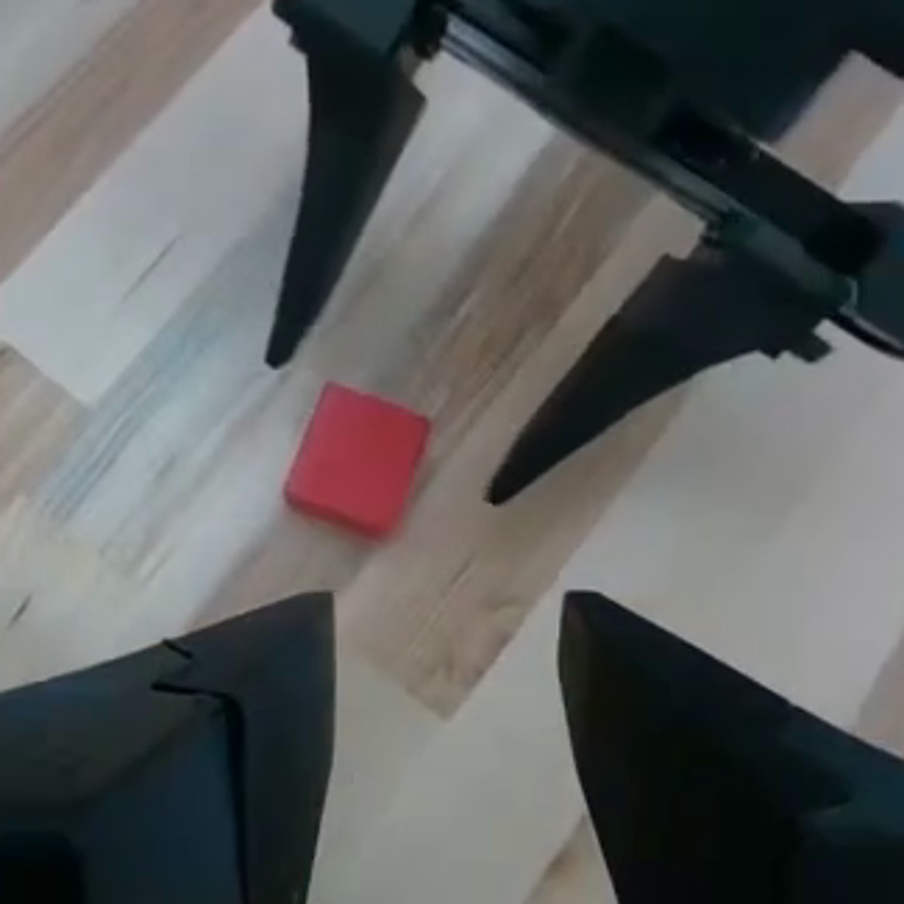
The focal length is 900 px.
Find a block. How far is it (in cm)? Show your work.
Location: (360, 457)
Edge pixels: (334, 524), (385, 397)
Apparent size = √((385 − 334)² + (524 − 397)²) = 137 px
Actual size ≈ 3.4 cm
Distance from the camera = focal length × actual size / apparent size = 900 × 3.4 / 137 = 22.3 cm
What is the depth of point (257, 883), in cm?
6.5
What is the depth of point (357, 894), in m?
0.236
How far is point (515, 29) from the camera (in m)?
0.178
